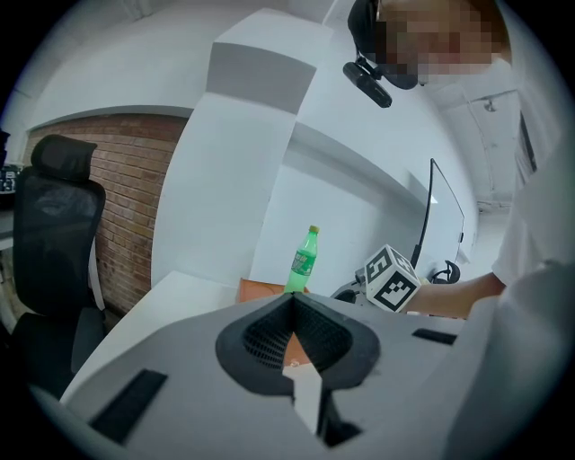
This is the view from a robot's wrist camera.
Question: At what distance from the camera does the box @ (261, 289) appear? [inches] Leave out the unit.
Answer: 15.7

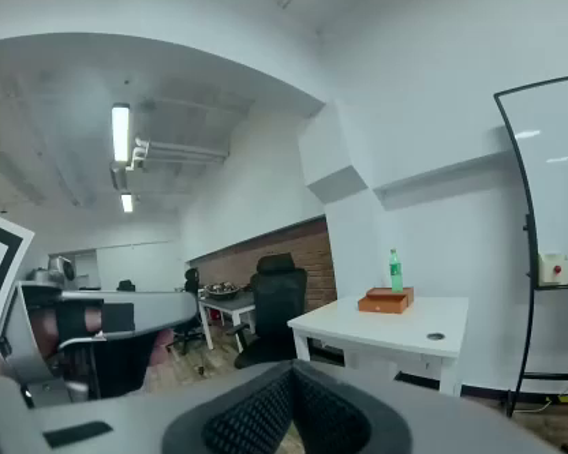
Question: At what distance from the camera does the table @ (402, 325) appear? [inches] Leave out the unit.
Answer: 28.6

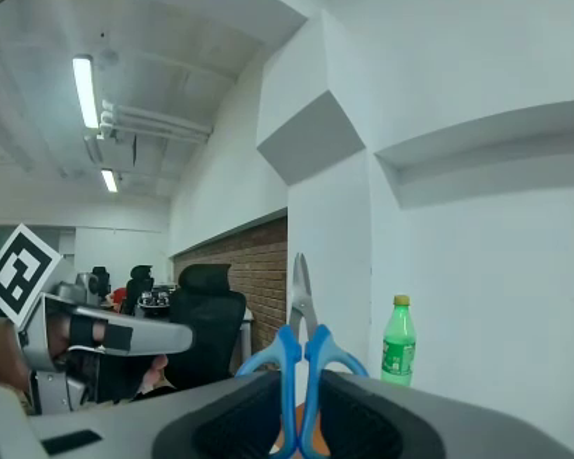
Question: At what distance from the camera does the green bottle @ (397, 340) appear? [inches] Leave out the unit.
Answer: 12.1

